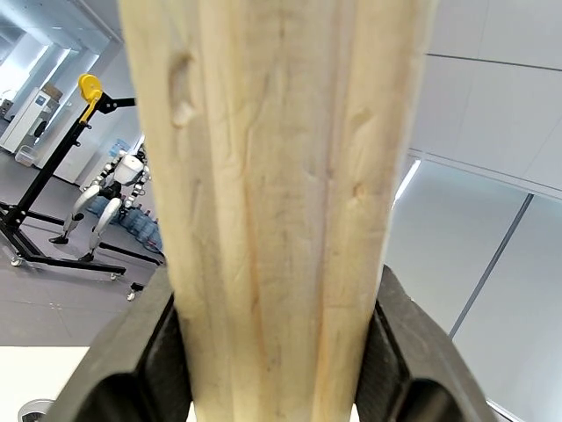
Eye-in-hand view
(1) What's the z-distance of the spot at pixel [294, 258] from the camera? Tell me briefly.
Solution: The z-distance from the camera to the spot at pixel [294, 258] is 2.2 inches.
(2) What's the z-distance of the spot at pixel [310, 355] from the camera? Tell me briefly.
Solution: The z-distance from the camera to the spot at pixel [310, 355] is 2.6 inches.
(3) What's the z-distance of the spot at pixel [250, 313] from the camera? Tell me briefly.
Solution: The z-distance from the camera to the spot at pixel [250, 313] is 2.4 inches.
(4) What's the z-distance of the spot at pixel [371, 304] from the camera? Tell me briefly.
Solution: The z-distance from the camera to the spot at pixel [371, 304] is 2.4 inches.
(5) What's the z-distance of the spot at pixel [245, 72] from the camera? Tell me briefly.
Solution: The z-distance from the camera to the spot at pixel [245, 72] is 1.7 inches.
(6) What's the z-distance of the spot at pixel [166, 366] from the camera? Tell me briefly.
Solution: The z-distance from the camera to the spot at pixel [166, 366] is 2.3 inches.
